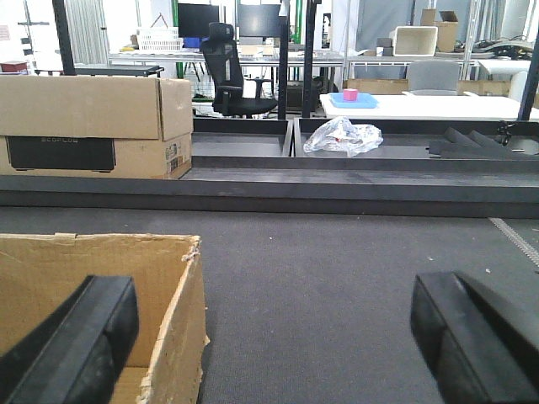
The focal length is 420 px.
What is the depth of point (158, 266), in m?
0.479
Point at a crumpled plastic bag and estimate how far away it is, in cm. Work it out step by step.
Position in the image: (341, 135)
Opposite edges: (312, 133), (382, 140)
Span in pixels = √((382 - 312)² + (140 - 133)²) = 70 px
True span ≈ 27.2 cm
Depth = focal length · true span / span in pixels = 420 · 27.2 / 70 = 163.2 cm
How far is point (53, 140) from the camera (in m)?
0.921
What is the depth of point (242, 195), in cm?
93.0
